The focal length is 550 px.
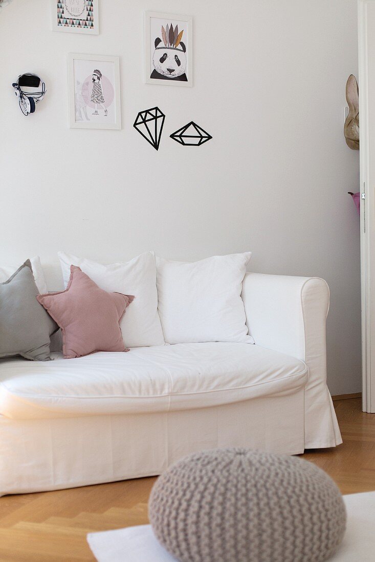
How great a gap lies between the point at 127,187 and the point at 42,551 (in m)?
2.00

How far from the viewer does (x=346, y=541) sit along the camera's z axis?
1552 millimetres

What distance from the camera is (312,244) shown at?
3494 mm

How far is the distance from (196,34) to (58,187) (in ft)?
3.96

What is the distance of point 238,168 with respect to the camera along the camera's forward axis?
3.34 meters

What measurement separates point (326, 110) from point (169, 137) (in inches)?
41.3

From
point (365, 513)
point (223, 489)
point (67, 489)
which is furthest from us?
point (67, 489)

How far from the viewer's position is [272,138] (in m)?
3.39

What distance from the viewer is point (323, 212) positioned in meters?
3.51

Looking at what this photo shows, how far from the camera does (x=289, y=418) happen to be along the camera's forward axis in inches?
95.0

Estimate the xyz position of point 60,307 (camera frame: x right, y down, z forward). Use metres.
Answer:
(-0.58, 0.12, 2.52)

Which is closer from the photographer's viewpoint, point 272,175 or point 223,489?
point 223,489

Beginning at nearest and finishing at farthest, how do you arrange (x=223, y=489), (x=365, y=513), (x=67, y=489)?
(x=223, y=489) < (x=365, y=513) < (x=67, y=489)

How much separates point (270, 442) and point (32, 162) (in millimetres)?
1868

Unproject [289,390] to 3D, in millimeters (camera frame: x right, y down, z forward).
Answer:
(437, 469, 2381)

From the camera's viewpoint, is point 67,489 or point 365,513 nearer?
point 365,513

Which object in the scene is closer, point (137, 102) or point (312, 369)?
point (312, 369)

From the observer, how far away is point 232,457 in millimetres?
1450

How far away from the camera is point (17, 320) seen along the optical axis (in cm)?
235

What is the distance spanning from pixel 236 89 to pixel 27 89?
121 cm

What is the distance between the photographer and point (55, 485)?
207cm

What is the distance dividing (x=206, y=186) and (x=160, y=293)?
0.76 metres

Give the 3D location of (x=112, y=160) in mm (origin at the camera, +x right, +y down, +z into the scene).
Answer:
(-419, -675, 3090)
